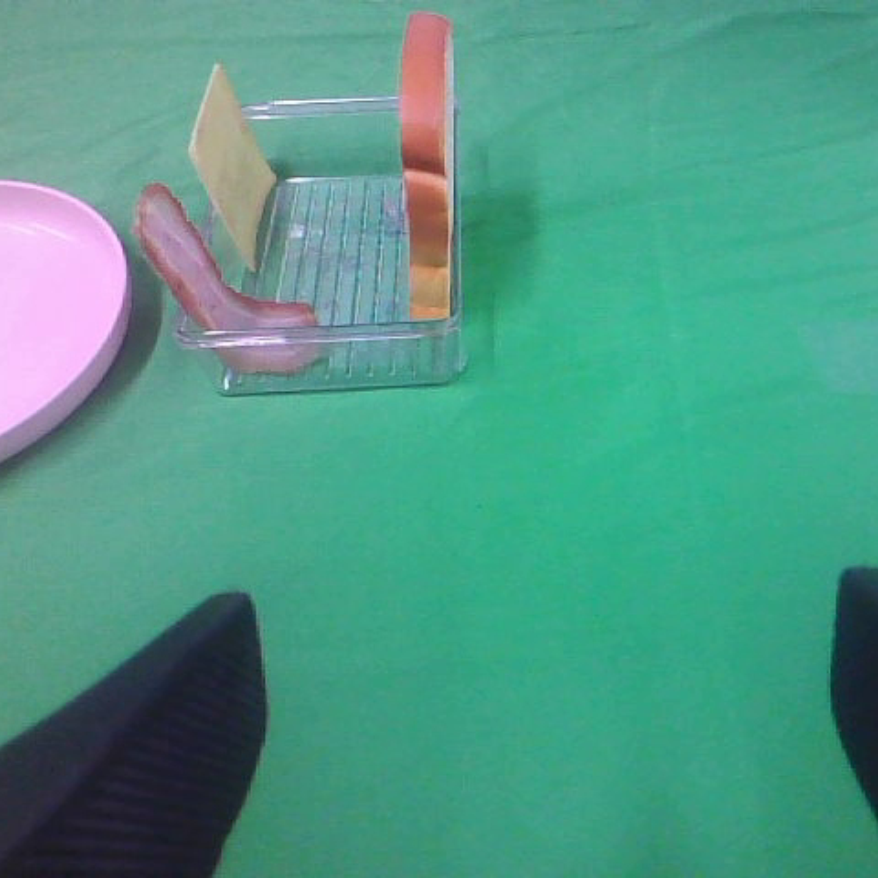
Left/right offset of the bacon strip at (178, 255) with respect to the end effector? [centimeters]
Left: 15.8 centimeters.
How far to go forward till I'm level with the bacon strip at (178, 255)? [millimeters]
326 millimeters.
